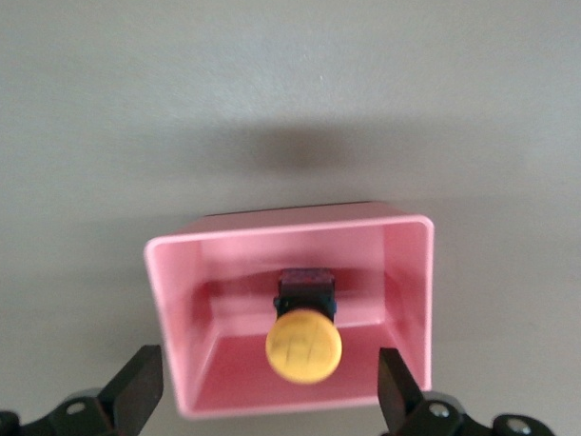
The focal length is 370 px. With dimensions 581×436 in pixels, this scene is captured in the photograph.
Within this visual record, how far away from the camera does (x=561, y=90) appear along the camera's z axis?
0.777 ft

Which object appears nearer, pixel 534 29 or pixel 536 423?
pixel 536 423

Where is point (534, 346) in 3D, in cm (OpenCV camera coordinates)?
(19.3, 10.1, 28.3)

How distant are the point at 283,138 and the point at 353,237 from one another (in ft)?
0.272

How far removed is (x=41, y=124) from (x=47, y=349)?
0.542 ft

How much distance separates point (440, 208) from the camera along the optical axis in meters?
0.255

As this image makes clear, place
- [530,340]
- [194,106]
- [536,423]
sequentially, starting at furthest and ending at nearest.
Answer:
[530,340] > [194,106] > [536,423]

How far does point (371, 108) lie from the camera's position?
23.9 cm

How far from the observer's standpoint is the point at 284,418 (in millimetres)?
295

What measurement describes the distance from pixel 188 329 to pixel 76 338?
0.374ft

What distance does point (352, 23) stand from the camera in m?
0.226

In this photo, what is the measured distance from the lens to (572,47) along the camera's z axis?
0.757 ft

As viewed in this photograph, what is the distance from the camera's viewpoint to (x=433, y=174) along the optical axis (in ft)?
0.818

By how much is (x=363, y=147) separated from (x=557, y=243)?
0.530 feet

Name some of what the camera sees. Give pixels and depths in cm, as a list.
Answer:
- yellow button (304, 348): 18.6 cm

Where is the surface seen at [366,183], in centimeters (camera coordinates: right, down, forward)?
(5.2, -2.4, 25.0)

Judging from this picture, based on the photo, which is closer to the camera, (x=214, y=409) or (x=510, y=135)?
(x=214, y=409)

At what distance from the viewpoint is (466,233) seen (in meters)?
0.260
